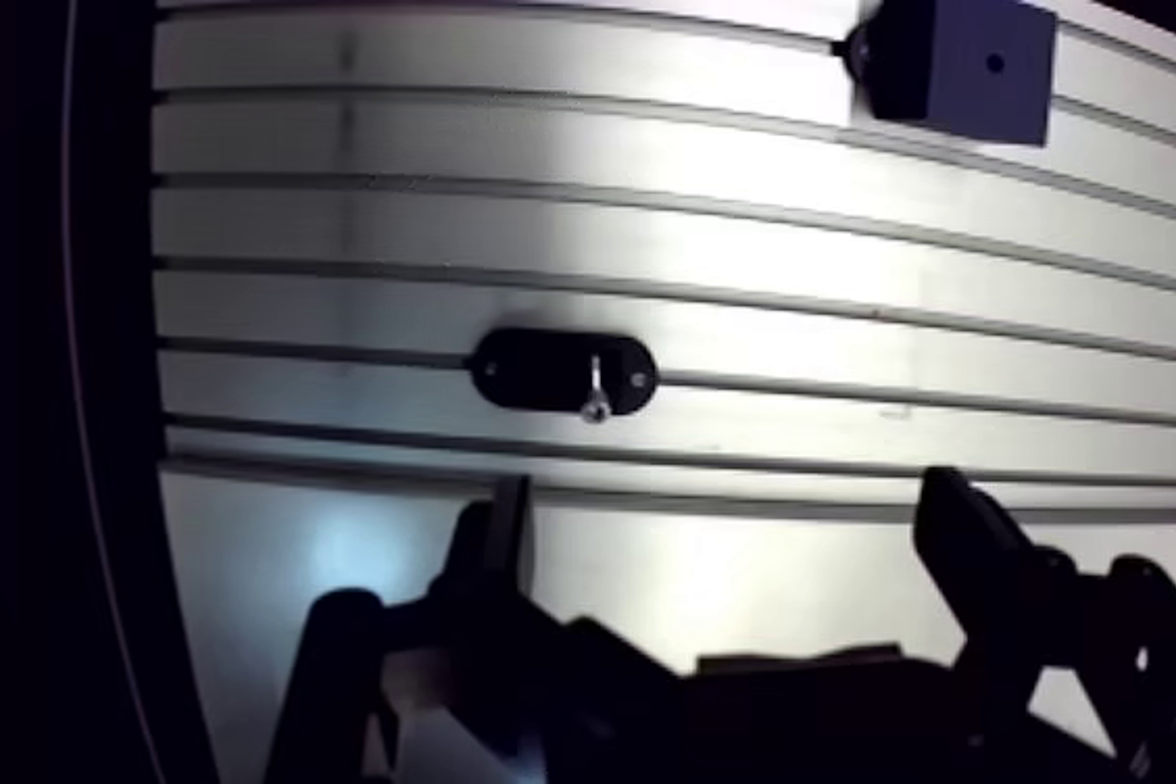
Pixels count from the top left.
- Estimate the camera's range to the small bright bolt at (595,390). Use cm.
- about 41.5 cm
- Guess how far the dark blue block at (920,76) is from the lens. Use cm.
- about 35.1 cm
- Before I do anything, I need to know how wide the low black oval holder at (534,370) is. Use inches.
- about 1.8 in
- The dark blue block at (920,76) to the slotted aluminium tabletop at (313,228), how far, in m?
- about 0.335 m
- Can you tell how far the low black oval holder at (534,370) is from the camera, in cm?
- about 44.4 cm
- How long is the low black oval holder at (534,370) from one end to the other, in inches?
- about 4.3 in
